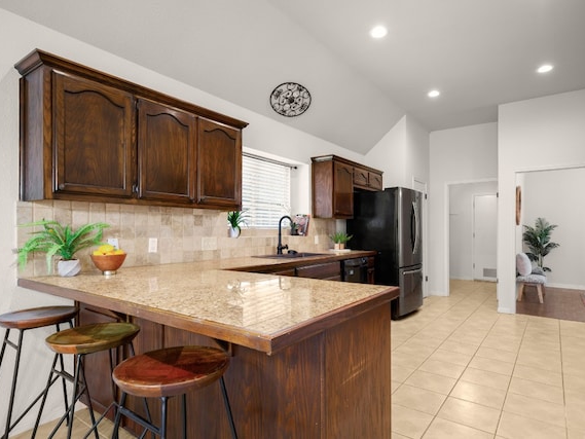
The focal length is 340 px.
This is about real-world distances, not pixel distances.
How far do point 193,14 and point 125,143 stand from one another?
1093mm

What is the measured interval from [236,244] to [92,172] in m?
1.62

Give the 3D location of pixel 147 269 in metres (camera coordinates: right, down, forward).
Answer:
(-1.02, 0.35, 2.42)

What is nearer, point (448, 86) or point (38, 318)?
point (38, 318)

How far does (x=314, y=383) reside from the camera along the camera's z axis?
1.16 meters

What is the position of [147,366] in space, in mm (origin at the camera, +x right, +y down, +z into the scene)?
(-506, 514, 1202)

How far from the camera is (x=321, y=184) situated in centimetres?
442

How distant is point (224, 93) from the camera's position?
10.8 feet

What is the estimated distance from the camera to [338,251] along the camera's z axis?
441cm

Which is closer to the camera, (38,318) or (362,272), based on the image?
(38,318)

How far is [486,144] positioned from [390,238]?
9.22 feet

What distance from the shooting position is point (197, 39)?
270cm

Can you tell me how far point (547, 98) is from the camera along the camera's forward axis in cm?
467

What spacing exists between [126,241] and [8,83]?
119 cm

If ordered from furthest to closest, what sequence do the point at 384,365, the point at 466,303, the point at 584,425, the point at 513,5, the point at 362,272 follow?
1. the point at 466,303
2. the point at 362,272
3. the point at 513,5
4. the point at 584,425
5. the point at 384,365

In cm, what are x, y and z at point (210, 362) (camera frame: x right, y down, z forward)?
(-29, 51, 121)

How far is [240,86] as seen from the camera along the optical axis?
3302 mm

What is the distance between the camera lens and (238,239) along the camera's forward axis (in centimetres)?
351

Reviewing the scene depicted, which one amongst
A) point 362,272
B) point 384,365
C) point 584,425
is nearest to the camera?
point 384,365

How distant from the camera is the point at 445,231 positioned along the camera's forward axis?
608cm

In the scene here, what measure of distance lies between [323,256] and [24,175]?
8.58 feet

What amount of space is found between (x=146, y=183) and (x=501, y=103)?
502 centimetres

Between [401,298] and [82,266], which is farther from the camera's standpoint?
[401,298]
